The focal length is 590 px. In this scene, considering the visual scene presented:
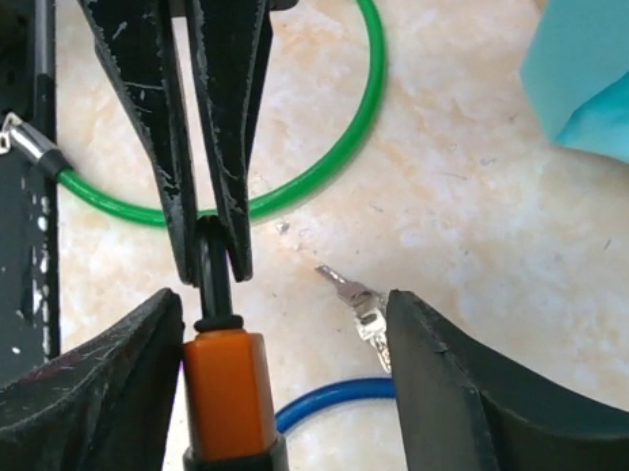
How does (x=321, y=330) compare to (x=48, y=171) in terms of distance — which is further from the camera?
(x=48, y=171)

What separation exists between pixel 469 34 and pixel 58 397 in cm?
42.8

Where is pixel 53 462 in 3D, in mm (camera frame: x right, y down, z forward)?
(-30, 26, 67)

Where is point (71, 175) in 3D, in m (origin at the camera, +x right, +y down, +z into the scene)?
(-0.182, -0.045, 0.434)

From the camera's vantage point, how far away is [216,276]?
138 mm

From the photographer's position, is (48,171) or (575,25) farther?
(48,171)

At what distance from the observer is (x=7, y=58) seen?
495 millimetres

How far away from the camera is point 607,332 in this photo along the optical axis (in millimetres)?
343

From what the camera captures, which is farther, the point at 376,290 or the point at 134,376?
the point at 376,290

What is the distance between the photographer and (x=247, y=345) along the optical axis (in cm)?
12.8

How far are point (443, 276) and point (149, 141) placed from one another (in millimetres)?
275

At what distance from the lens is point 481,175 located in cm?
39.5

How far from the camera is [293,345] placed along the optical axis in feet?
1.212

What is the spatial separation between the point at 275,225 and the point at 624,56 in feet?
0.752

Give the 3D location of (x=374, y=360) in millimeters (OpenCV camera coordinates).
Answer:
(36, 76, 358)

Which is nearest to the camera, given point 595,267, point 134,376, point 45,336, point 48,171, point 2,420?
point 2,420

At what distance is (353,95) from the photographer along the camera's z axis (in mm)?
436

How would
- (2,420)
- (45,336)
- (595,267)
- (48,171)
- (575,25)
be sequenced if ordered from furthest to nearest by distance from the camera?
(48,171)
(45,336)
(595,267)
(575,25)
(2,420)

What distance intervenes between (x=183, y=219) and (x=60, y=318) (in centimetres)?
30.9

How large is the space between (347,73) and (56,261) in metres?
0.257

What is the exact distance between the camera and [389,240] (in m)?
0.387

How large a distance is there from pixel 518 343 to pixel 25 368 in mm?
318

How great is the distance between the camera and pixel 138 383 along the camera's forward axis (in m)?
0.103
